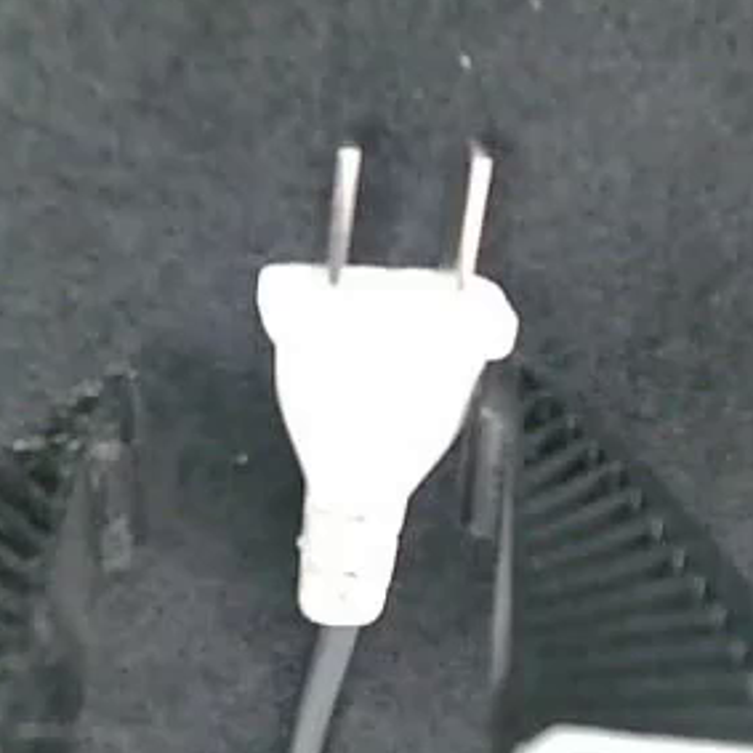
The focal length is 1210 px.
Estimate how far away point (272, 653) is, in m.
0.14
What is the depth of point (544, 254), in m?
0.12
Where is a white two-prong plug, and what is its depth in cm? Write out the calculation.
Location: (384, 349)
Opposite edges: (279, 395), (482, 367)
Apparent size = sqrt((482 - 279)^2 + (395 - 367)^2) = 205 px
True size ≈ 2.0 cm
Depth = focal length * true size / apparent size = 1210 * 2.0 / 205 = 11.8 cm
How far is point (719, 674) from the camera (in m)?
0.09
